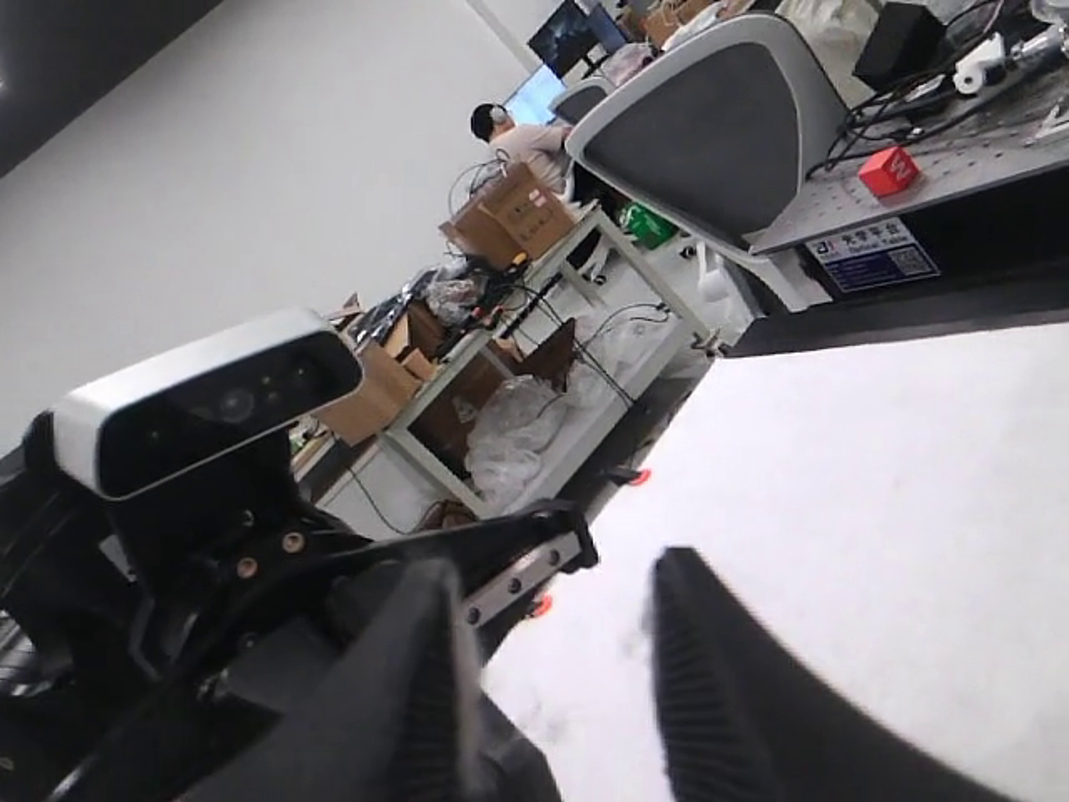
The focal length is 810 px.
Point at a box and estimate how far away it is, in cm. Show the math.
Location: (358, 416)
Endpoints: (335, 435), (396, 361)
Size in the image = sqrt((396 - 335)**2 + (435 - 361)**2) = 96 px
True size ~ 26.1 cm
Distance = focal length * true size / size in the image = 810 * 26.1 / 96 = 220.2 cm
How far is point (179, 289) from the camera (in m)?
3.35
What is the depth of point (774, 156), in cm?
124.7
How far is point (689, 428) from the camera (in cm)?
78.3
